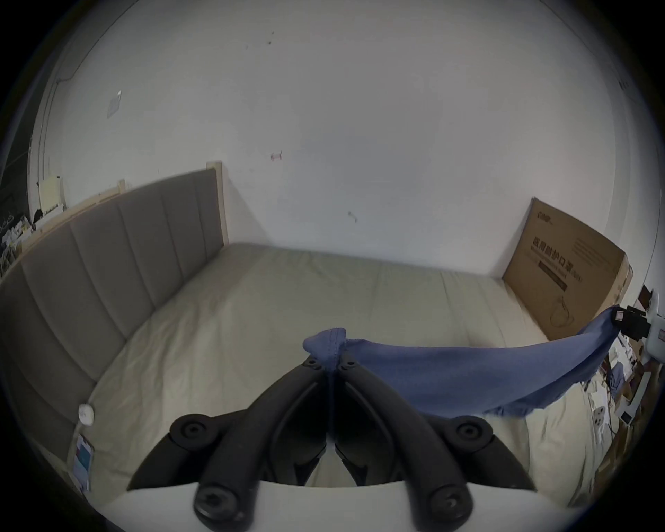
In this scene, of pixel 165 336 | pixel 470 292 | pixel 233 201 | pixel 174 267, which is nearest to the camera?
pixel 165 336

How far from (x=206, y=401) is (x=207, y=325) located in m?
0.214

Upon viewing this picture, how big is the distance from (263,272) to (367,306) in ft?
1.253

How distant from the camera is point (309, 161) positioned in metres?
0.696

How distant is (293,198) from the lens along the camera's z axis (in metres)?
0.777

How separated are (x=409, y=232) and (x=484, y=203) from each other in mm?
395

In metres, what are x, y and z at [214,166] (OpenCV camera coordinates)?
(-0.510, -0.435, 0.682)

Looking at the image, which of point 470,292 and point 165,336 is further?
point 470,292

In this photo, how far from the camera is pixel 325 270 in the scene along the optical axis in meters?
0.732

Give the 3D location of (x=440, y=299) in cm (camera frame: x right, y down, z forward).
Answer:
(38.9, 11.7, 64.1)

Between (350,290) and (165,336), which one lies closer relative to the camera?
(165,336)

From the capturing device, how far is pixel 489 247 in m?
0.789

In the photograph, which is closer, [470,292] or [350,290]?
[350,290]

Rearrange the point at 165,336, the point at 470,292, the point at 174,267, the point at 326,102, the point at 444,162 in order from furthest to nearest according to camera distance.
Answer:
1. the point at 470,292
2. the point at 444,162
3. the point at 326,102
4. the point at 174,267
5. the point at 165,336

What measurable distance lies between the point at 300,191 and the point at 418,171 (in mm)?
484

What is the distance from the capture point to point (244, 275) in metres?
0.653

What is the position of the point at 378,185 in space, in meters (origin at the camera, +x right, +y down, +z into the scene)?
(0.180, -0.321, 0.721)

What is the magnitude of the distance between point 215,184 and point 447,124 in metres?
0.978

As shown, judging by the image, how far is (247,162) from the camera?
27.78 inches

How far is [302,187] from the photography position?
0.750 m

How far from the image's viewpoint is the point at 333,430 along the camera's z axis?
3.37 inches

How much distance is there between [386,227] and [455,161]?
41.6cm

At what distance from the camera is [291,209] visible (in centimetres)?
80.3
